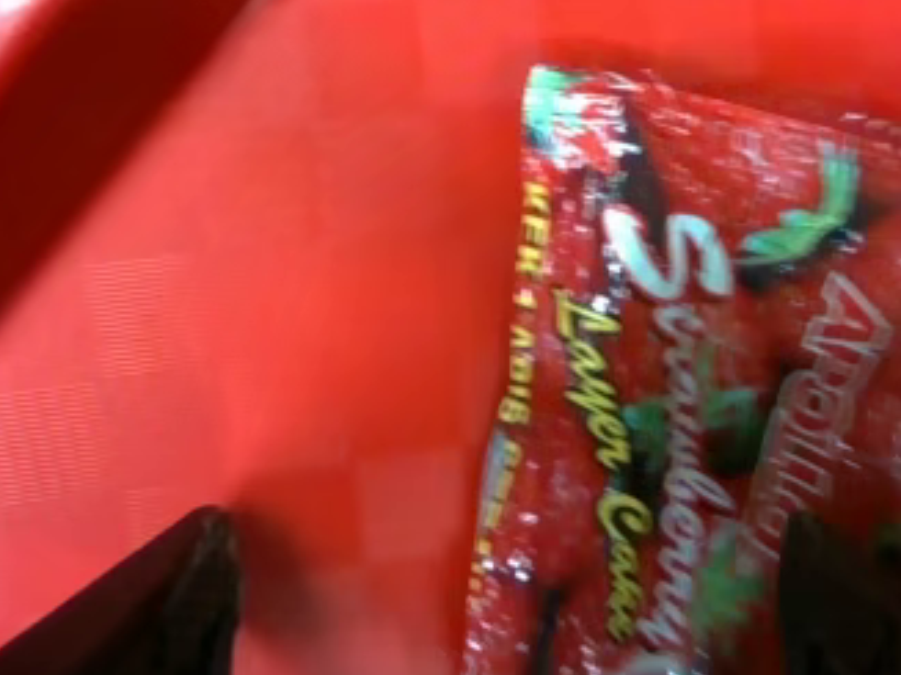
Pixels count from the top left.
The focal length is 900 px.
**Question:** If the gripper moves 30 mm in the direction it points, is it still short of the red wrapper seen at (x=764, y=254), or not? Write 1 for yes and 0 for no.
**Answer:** 0

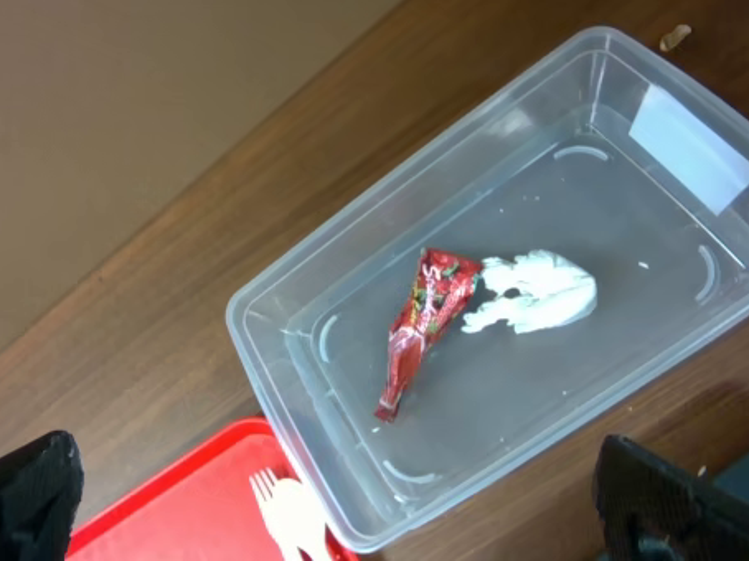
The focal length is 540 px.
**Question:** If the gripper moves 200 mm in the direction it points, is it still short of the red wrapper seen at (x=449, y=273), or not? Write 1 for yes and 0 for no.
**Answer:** 1

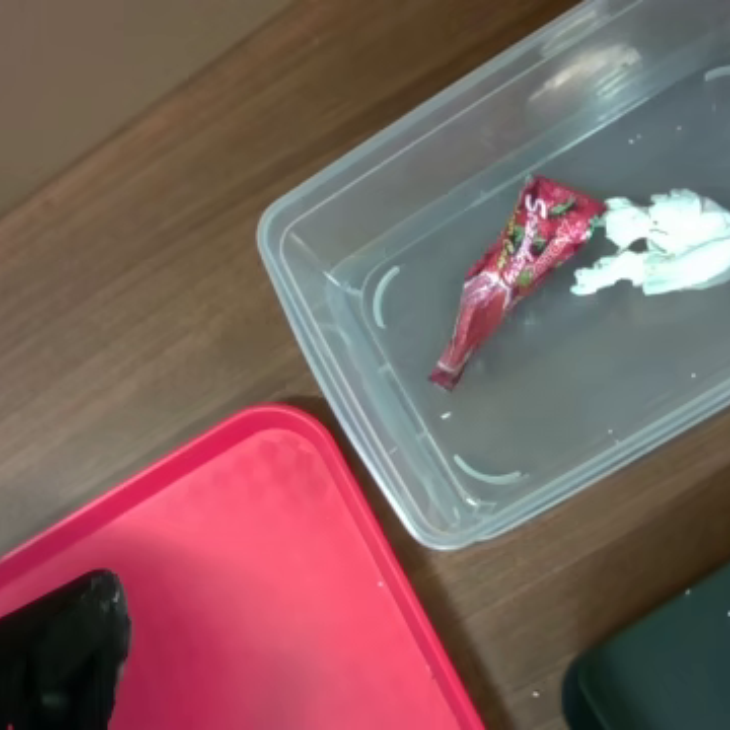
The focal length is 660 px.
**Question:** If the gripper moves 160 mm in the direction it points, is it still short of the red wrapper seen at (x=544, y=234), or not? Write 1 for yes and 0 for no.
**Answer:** 1

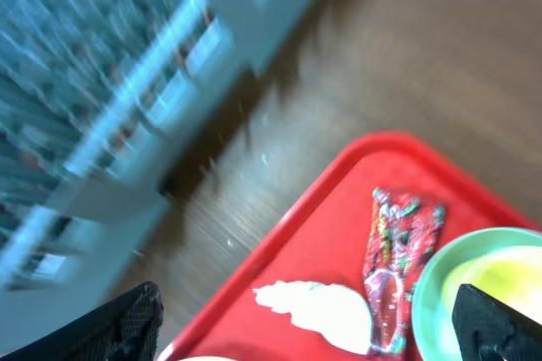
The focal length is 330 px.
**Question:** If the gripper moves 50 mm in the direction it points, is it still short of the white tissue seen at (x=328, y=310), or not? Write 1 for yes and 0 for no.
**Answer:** 1

